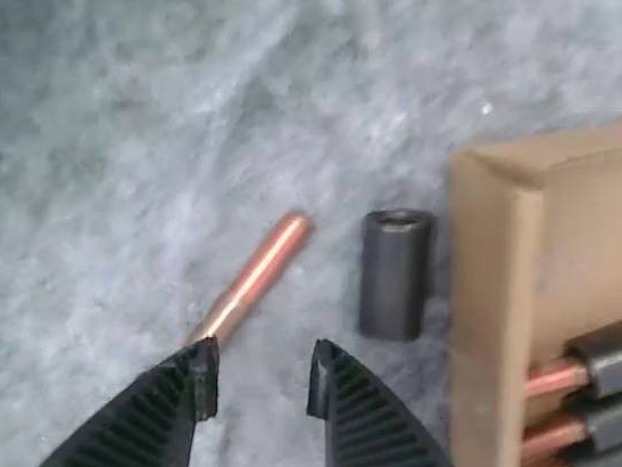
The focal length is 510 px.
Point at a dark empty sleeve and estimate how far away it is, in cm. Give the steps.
Pixel: (395, 275)
Edges: (394, 340), (399, 208)
Apparent span = √((399 − 394)² + (340 − 208)²) = 132 px
Real span ≈ 3.6 cm
Distance = focal length × real span ÷ apparent span = 510 × 3.6 ÷ 132 = 13.9 cm
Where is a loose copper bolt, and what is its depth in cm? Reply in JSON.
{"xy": [253, 275], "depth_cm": 14.0}
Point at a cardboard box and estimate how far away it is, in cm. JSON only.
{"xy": [486, 286], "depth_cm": 12.2}
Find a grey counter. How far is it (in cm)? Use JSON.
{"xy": [66, 137], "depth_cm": 12.8}
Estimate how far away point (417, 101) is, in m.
0.133
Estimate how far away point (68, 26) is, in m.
0.120
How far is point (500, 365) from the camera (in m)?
0.117
